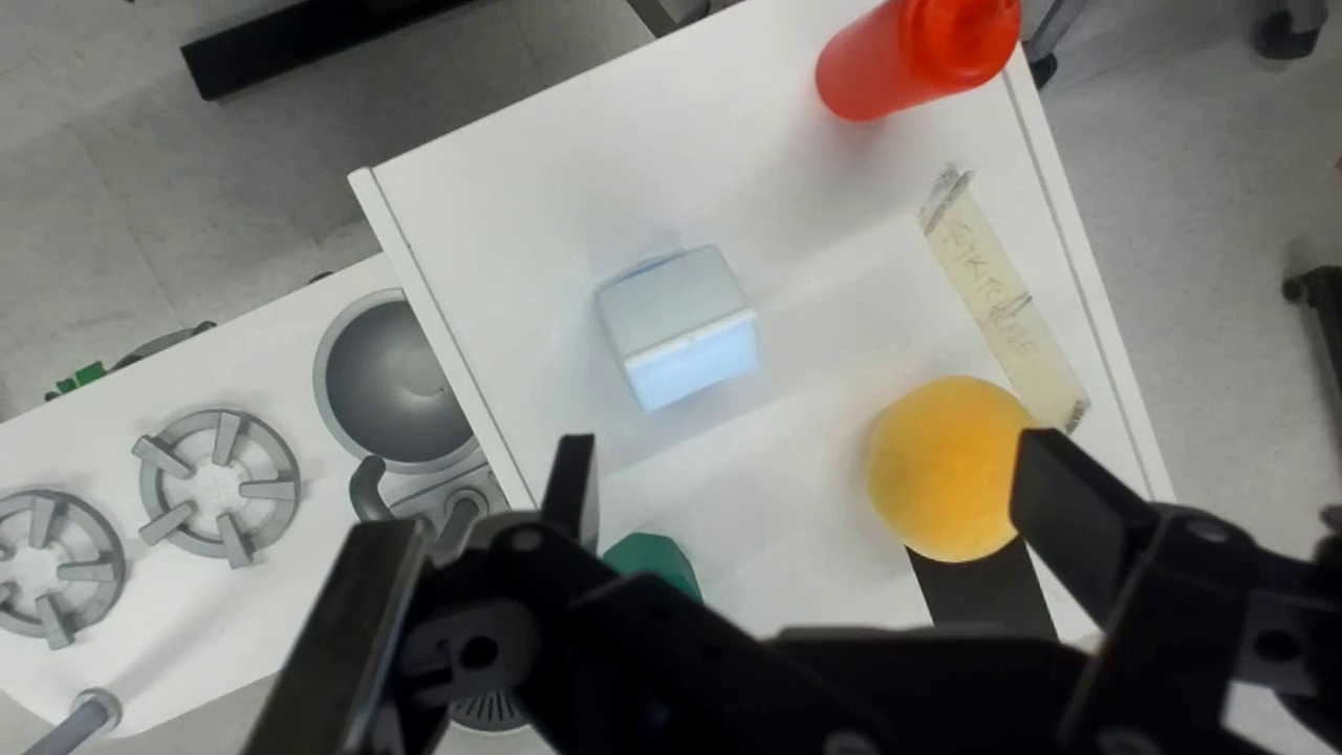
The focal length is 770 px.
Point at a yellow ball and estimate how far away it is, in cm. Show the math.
Position in the image: (948, 431)
Edge pixels: (931, 558), (959, 377)
Span in the image = sqrt((959 - 931)^2 + (558 - 377)^2) = 183 px
Actual span ≈ 6.6 cm
Depth = focal length * actual span / span in the image = 770 * 6.6 / 183 = 27.8 cm
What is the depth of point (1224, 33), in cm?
112.4
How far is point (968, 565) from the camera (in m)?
0.33
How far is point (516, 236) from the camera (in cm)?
29.8
